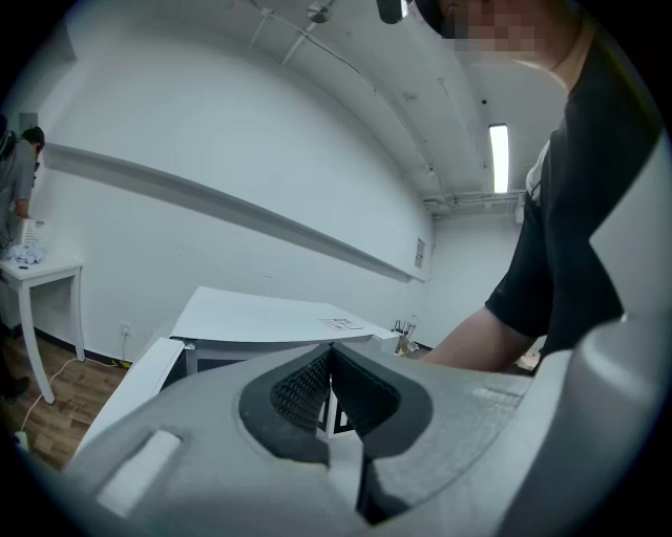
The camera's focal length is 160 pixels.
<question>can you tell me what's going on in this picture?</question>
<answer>a fisheye view over a grey gripper with dark textured fingers shows a white-walled room with white tables, a person in a black t-shirt close by on the right and someone else at a small table on the left.</answer>
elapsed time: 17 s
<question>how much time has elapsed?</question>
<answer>17 seconds</answer>
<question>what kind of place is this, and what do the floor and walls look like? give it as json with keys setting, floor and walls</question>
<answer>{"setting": "indoor room", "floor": "brown wood-look planks", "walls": "plain white"}</answer>
<question>The point at (282, 315) is how far from the point at (402, 129)? [m]</question>
<answer>2.47</answer>
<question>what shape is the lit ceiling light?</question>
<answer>it's a long, thin rectangle.</answer>
<question>Report the point-to-point distance between the point at (359, 133) and the point at (408, 283). [m]</question>
<answer>2.64</answer>
